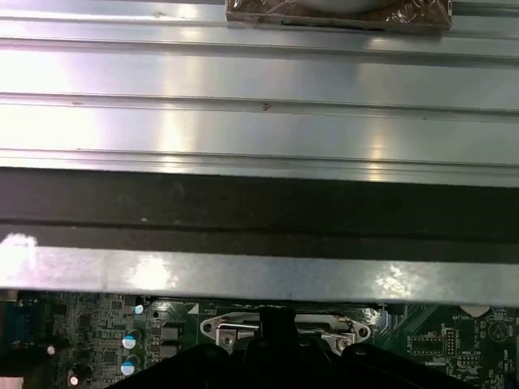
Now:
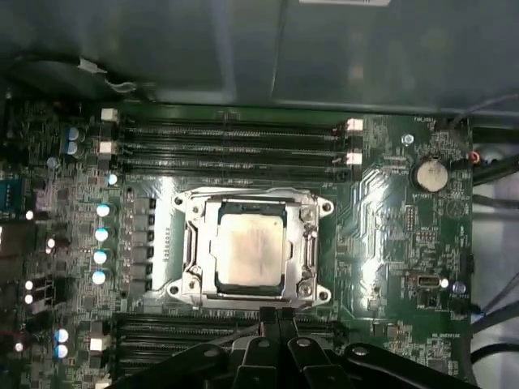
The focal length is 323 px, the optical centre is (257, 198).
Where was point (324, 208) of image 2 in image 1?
[361, 333]
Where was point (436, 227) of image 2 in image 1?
[478, 351]
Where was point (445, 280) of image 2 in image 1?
out of view
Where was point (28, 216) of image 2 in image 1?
[50, 351]
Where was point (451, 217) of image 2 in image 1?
[494, 340]
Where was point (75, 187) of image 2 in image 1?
[98, 312]
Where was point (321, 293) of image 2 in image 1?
out of view
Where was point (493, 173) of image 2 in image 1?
out of view
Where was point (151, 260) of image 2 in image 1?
out of view
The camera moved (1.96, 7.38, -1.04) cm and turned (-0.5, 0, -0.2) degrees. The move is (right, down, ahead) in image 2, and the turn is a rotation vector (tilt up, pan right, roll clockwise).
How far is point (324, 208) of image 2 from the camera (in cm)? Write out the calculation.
In image 1: (361, 333)
Lens distortion: small
With the camera's turn undone = (361, 333) rotated by (0.5, 0, 0.2) degrees = (360, 330)
Disparity in y = 330 − 208 = 122 px
Pixels from centre = 330 − 198 = 132 px
Depth = (focal length × move down − pixels from centre × move ahead) ÷ disparity = (323 × 7.38 − 132 × (-1.04)) ÷ 122 = (2383.74 − (-137.28)) ÷ 122 = 2521.02 ÷ 122 = 20.7 cm
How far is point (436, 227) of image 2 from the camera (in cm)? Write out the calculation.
In image 1: (478, 351)
Lens distortion: small
With the camera's turn undone = (478, 351) rotated by (0.5, 0, 0.2) degrees = (477, 348)
Disparity in y = 348 − 227 = 121 px
Pixels from centre = 348 − 198 = 150 px
Depth = (focal length × move down − pixels from centre × move ahead) ÷ disparity = (323 × 7.38 − 150 × (-1.04)) ÷ 121 = (2383.74 − (-156)) ÷ 121 = 2539.74 ÷ 121 = 21.0 cm
